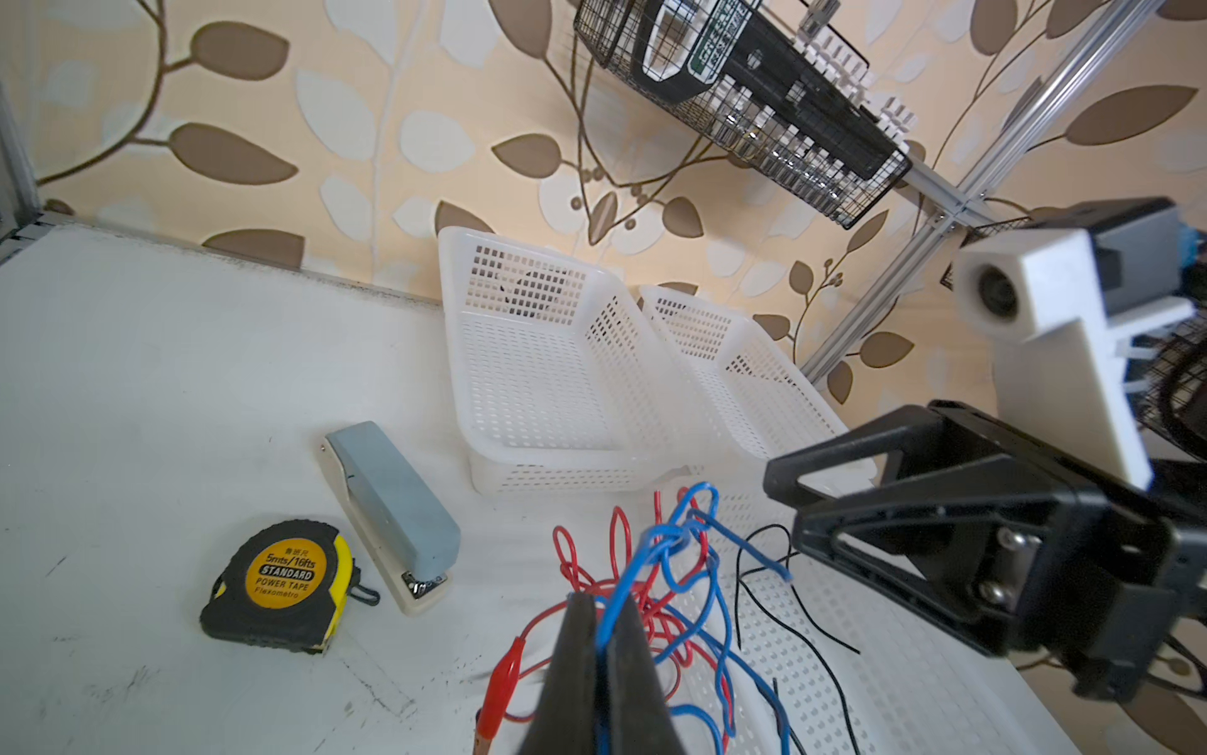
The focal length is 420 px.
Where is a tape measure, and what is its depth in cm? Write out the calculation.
Pixel: (286, 583)
Edges: (241, 546), (326, 644)
Apparent span = sqrt((326 - 241)^2 + (644 - 546)^2) = 130 px
Physical span: about 7.9 cm
Distance from the camera = focal length * physical span / apparent span = 420 * 7.9 / 130 = 25.5 cm
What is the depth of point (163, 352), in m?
0.371
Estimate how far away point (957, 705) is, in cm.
36.4
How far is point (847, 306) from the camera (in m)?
0.856
